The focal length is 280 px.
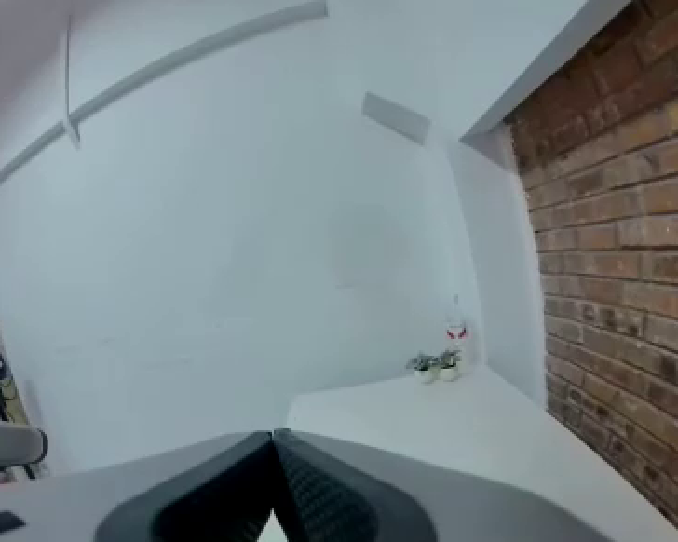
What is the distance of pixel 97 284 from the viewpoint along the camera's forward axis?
942 millimetres

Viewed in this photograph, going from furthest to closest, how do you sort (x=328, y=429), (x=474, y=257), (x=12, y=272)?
1. (x=12, y=272)
2. (x=474, y=257)
3. (x=328, y=429)

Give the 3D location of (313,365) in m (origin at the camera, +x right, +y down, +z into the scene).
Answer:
(-0.080, 0.331, 0.951)

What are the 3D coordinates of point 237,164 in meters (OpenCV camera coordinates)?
(-0.352, -0.393, 0.949)

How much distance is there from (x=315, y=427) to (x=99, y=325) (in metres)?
1.058

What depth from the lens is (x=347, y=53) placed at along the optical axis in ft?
3.144

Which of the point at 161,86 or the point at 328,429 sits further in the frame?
the point at 161,86

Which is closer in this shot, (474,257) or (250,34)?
(474,257)

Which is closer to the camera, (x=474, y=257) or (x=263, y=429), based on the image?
(x=474, y=257)

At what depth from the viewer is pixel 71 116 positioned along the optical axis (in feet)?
2.914

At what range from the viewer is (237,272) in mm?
951

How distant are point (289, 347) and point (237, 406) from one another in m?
0.328

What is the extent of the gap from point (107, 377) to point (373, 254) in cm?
127.3

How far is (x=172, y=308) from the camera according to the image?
94.9 centimetres

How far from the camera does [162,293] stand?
94.8cm

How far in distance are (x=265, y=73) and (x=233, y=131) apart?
0.874 ft

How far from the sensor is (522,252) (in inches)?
31.98

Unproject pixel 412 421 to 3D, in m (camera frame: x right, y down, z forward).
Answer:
(0.182, 0.342, 0.610)

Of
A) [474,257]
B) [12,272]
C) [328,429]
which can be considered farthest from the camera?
[12,272]

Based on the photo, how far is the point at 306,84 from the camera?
3.133 feet

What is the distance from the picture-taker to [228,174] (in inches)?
37.36

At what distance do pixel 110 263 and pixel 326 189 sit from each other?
944mm

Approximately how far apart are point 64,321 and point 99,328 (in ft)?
0.866
